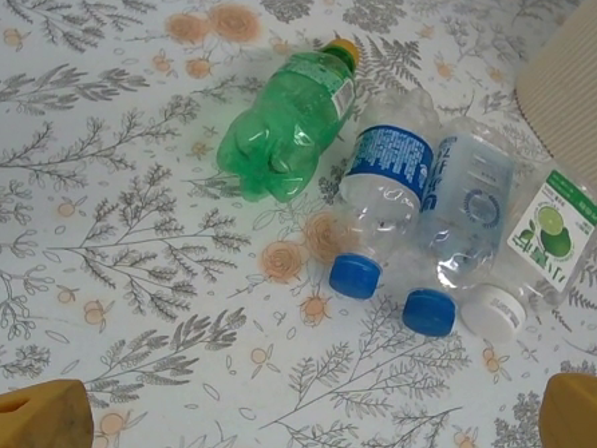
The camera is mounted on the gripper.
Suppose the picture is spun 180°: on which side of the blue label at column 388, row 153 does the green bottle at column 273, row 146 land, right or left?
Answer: right
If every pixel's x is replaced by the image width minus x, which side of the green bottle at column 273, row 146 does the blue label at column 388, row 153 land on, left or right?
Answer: left
